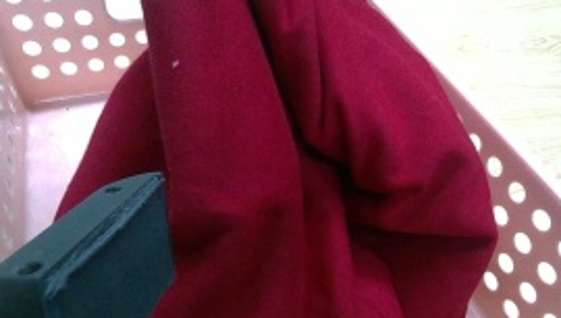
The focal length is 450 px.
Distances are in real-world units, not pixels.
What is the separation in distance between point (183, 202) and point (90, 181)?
0.061 metres

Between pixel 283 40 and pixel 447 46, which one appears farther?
pixel 447 46

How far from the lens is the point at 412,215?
0.152 meters

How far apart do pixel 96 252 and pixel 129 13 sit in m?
0.242

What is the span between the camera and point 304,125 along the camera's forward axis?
142mm

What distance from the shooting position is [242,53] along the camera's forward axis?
0.109 meters

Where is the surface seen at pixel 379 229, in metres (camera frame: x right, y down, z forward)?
(0.037, 0.026, 0.164)

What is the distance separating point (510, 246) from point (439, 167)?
2.74 inches

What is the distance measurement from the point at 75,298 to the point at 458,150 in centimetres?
12.0

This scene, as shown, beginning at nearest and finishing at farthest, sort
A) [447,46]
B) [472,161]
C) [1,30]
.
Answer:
1. [472,161]
2. [1,30]
3. [447,46]

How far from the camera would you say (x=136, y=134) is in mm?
136

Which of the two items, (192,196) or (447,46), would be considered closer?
(192,196)

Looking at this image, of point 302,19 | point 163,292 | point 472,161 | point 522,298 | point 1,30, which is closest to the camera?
point 163,292

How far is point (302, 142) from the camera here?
0.505 ft

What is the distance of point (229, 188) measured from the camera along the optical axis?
0.104m

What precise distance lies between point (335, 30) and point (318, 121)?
2.8 centimetres

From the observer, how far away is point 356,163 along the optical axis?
147 mm

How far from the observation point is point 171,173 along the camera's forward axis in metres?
0.103

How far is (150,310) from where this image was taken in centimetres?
8.7

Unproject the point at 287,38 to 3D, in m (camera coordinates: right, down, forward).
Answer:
(0.002, -0.033, 0.123)

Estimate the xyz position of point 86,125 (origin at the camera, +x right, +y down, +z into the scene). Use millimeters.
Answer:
(-115, -20, 284)

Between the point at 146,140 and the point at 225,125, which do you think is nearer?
the point at 225,125

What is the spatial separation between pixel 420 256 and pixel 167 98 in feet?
0.361
